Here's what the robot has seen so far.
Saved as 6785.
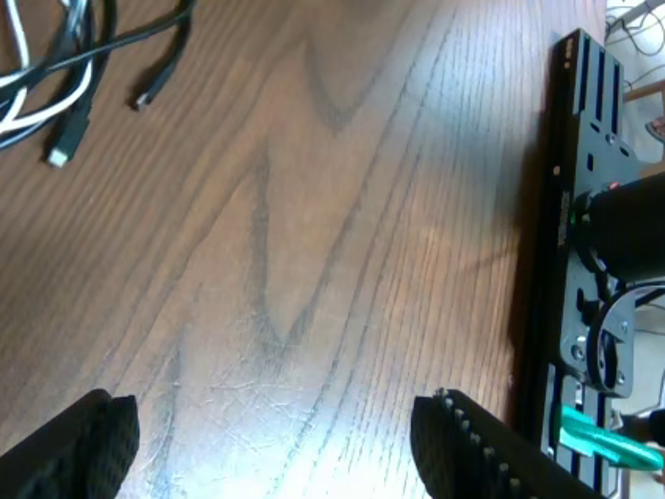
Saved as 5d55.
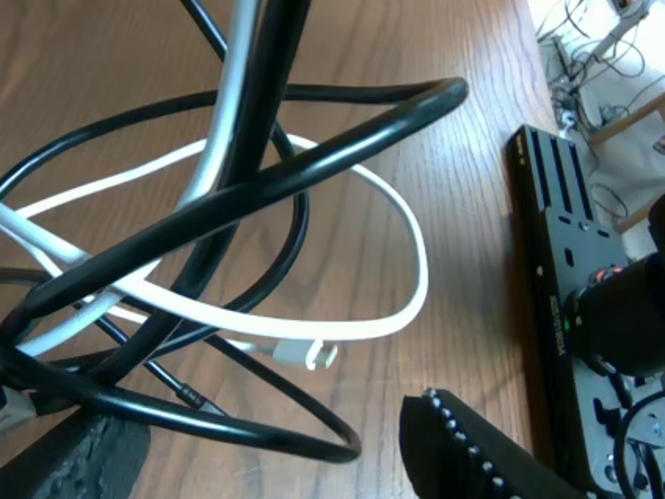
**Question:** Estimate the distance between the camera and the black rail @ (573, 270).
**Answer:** 0.379 meters

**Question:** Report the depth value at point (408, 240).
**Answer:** 0.375 meters

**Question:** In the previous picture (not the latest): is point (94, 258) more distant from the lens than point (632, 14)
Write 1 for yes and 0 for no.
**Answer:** 0

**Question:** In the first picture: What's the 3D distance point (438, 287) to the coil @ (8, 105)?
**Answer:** 0.244 meters

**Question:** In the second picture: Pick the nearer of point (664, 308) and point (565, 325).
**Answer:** point (664, 308)

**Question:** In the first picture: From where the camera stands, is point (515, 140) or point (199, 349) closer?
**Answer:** point (199, 349)

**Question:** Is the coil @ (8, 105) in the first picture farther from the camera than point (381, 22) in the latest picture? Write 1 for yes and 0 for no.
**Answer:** 0

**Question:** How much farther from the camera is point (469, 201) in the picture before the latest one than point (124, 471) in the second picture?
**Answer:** 0.255 meters

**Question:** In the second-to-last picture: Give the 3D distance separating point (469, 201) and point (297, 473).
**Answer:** 0.206 meters

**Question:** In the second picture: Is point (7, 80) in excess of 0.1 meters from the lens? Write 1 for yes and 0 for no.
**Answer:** 1

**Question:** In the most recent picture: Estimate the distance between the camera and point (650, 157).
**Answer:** 2.324 meters

